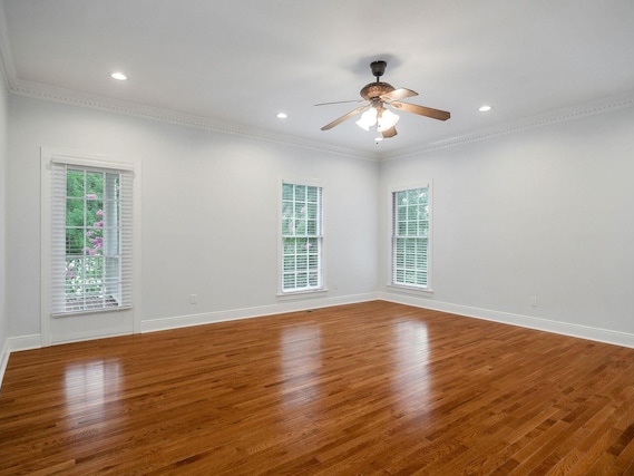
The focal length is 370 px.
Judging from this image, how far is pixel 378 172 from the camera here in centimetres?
725

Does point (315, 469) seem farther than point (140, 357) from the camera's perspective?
No

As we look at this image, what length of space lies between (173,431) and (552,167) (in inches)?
203

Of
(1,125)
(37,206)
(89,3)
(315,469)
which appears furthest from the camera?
(37,206)

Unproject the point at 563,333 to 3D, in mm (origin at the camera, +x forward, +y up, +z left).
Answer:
(4653, -1209, -3108)

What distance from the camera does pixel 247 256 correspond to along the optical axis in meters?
5.59

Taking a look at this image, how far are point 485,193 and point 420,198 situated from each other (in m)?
1.21

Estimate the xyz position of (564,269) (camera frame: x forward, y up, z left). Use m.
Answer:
(4.71, -0.40, -3.16)

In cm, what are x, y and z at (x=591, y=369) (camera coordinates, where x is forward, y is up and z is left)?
(342, -122, -255)

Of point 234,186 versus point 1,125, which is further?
point 234,186

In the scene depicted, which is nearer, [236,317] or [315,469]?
[315,469]

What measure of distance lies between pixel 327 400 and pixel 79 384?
205 cm

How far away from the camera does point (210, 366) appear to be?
11.5 ft

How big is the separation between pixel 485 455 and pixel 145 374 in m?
2.75

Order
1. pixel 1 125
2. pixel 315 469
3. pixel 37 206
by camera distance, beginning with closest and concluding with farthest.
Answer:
pixel 315 469
pixel 1 125
pixel 37 206

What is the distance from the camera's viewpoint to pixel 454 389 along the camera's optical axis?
295 centimetres

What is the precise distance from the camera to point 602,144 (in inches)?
173

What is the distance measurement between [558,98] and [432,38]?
7.52 feet

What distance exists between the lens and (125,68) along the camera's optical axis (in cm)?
365

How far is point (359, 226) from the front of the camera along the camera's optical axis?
273 inches

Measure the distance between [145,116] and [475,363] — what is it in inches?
188

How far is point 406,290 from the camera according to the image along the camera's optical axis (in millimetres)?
6738

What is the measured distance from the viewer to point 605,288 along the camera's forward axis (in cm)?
435
